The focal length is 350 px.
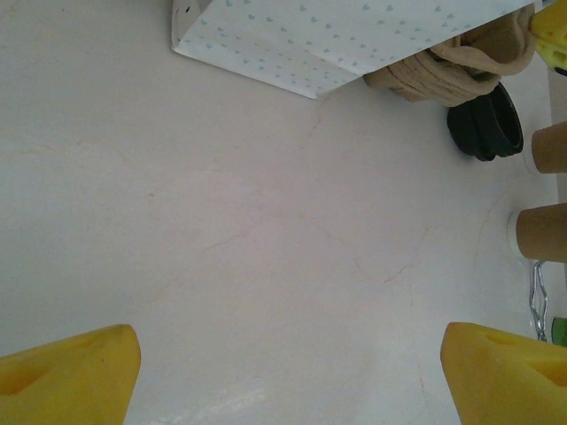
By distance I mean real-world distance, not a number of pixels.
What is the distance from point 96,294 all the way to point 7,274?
1.47 inches

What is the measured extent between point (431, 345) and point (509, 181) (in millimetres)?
278

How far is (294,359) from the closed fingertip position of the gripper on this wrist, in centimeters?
16.0

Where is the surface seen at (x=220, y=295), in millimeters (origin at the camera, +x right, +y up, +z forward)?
(-39, -50, 210)

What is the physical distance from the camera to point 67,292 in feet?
0.54

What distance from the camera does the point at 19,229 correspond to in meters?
0.16

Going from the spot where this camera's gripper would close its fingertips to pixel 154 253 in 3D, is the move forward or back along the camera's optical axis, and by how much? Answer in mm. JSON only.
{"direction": "forward", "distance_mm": 96}

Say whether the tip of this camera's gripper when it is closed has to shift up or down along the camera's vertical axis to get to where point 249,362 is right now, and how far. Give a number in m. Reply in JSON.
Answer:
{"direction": "down", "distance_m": 0.060}

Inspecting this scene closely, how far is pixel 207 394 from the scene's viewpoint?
0.658 feet

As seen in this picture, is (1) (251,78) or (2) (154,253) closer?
(2) (154,253)

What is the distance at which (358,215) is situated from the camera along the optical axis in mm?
289

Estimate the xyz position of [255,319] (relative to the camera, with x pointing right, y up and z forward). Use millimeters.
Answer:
(-18, -69, 224)

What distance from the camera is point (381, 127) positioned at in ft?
1.04

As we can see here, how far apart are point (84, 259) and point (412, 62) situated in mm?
246

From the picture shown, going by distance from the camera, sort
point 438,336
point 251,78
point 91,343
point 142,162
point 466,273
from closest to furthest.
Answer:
1. point 91,343
2. point 142,162
3. point 251,78
4. point 438,336
5. point 466,273

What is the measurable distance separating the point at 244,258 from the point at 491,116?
0.30m

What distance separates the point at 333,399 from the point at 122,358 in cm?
21.4

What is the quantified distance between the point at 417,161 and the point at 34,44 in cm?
31.2

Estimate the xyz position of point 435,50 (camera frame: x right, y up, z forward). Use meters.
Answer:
(0.104, 0.111, 0.237)

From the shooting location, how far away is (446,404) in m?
0.34

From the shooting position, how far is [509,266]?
0.46 meters

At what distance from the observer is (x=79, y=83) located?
17.4 centimetres

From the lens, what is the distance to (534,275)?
49.8cm

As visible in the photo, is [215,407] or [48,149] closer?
[48,149]

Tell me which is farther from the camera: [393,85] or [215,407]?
[393,85]

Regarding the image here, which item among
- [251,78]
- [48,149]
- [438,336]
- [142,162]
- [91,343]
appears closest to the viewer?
[91,343]

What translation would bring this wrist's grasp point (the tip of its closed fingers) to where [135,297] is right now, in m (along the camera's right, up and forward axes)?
(-0.079, -0.010, 0.089)
